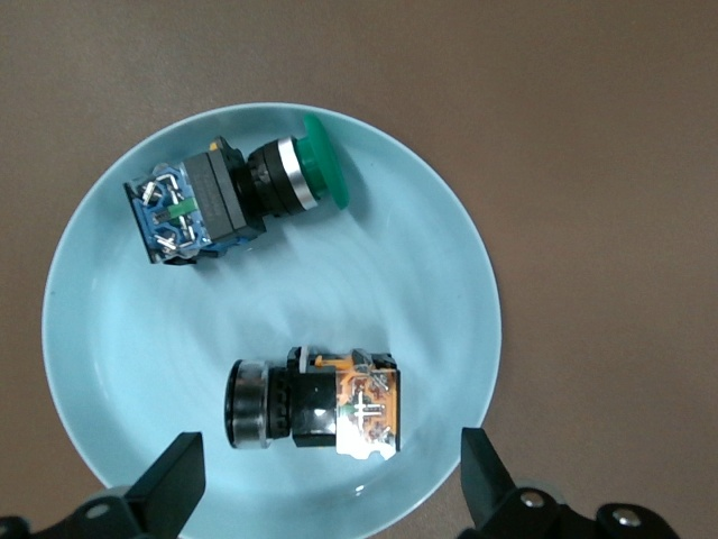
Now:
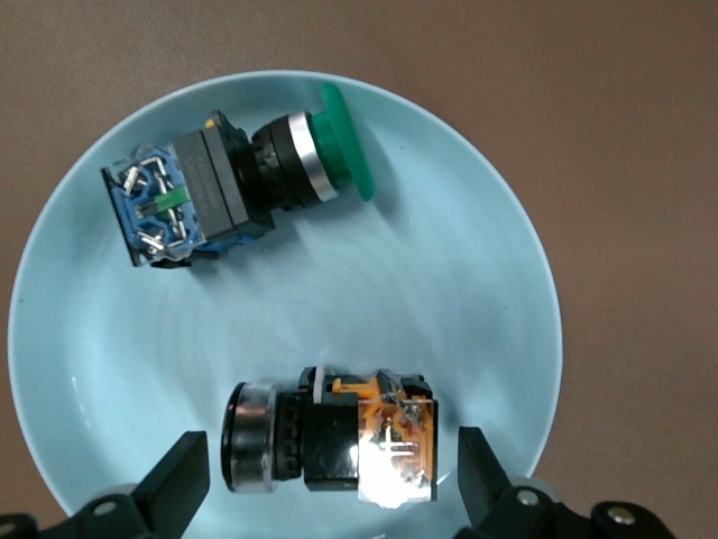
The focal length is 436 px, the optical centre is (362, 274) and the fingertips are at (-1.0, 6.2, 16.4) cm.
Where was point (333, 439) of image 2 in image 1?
[315, 402]
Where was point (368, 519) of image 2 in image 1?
[346, 473]
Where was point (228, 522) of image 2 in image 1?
[229, 479]
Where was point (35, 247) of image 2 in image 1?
[65, 247]
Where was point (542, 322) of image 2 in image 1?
[486, 309]
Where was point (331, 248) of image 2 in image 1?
[313, 248]
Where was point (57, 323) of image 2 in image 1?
[82, 312]
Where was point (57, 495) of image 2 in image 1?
[86, 459]
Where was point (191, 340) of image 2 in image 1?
[195, 326]
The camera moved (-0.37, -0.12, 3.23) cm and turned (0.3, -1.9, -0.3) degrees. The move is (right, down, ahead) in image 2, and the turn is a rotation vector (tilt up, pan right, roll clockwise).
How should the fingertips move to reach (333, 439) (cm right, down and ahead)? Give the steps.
Match in image 1: (315, 402)
Lens distortion: small
Corrected for the turn = (315, 402) rotated by (-0.3, 1.9, 0.3) degrees = (329, 404)
Disparity in y = 404 - 439 = -35 px
Pixels from centre = 404 - 274 = 130 px
Depth = (focal length * move down - pixels from centre * move ahead) / disparity = (436 * (-0.12) - 130 * 3.23) / (-35) = (-52.32 - 419.9) / (-35) = -472.22 / (-35) = 13.5 cm
Right of the camera = (x - centre x) * depth / focal length = (333 - 362) * 13.5 / 436 = -0.9 cm
Down from the camera = (y - centre y) * depth / focal length = (439 - 274) * 13.5 / 436 = 5.1 cm
From the fingertips = (right, down, depth) - fingertips = (-0.9, 5.1, 13.5) - (-1.0, 6.2, 16.4) = (0.1, -1.1, -2.9) cm
Between the fingers? maybe
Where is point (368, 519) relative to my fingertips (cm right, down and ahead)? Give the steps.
Match in image 1: (346, 473)
Lens distortion: small
Corrected for the turn = (346, 473) rotated by (-0.3, 1.9, 0.3) degrees = (359, 476)
Disparity in y = 476 - 519 = -43 px
Pixels from centre = 476 - 274 = 202 px
Depth = (focal length * move down - pixels from centre * move ahead) / disparity = (436 * (-0.12) - 202 * 3.23) / (-43) = (-52.32 - 652.46) / (-43) = -704.78 / (-43) = 16.4 cm
Right of the camera = (x - centre x) * depth / focal length = (368 - 362) * 16.4 / 436 = 0.2 cm
Down from the camera = (y - centre y) * depth / focal length = (519 - 274) * 16.4 / 436 = 9.2 cm
From the fingertips = (right, down, depth) - fingertips = (0.2, 9.2, 16.4) - (-1.0, 6.2, 16.4) = (1.2, 3.0, 0.0) cm
Between the fingers? no
